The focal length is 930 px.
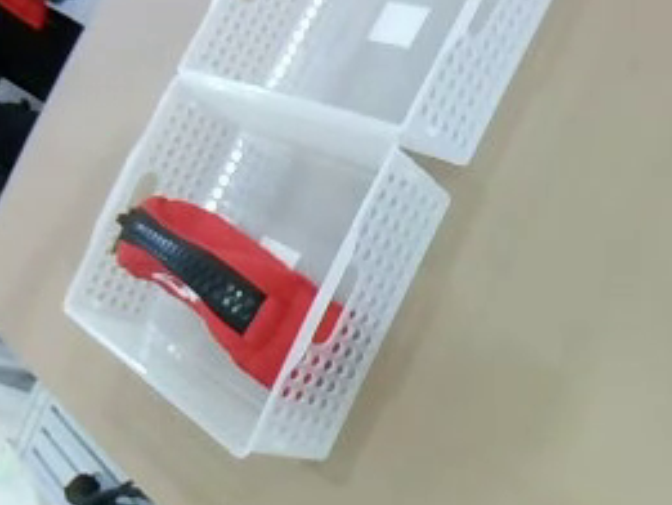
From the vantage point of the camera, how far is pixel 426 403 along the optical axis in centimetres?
56.2

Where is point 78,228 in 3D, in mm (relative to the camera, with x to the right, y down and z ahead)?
(-268, -27, 949)

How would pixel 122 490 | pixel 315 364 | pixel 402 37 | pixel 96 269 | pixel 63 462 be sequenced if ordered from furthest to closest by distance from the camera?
pixel 63 462, pixel 122 490, pixel 96 269, pixel 402 37, pixel 315 364

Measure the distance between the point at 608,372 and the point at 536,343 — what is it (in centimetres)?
5.2

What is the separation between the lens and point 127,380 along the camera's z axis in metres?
0.792

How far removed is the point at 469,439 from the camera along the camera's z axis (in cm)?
53.0

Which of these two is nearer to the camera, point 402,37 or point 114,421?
point 402,37

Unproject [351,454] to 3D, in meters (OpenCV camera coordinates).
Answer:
(0.008, 0.128, 0.588)

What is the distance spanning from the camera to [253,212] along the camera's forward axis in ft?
2.446

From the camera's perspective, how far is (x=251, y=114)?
72.9 centimetres

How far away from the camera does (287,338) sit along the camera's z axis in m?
0.569

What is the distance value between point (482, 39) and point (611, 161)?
0.116 m

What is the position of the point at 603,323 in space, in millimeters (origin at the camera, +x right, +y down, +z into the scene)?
(146, 39, 496)

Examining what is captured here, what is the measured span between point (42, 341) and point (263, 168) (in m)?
0.331

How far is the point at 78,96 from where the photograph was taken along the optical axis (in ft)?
3.511

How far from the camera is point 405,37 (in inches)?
27.48

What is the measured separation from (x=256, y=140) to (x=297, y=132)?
92 millimetres

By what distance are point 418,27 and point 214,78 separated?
0.160m

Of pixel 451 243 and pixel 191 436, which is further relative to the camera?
pixel 191 436

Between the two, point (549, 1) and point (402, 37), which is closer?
point (549, 1)

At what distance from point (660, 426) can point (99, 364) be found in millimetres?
541

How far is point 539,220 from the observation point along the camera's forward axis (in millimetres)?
551

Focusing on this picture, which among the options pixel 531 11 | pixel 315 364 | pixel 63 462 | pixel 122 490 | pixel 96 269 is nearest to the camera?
pixel 315 364
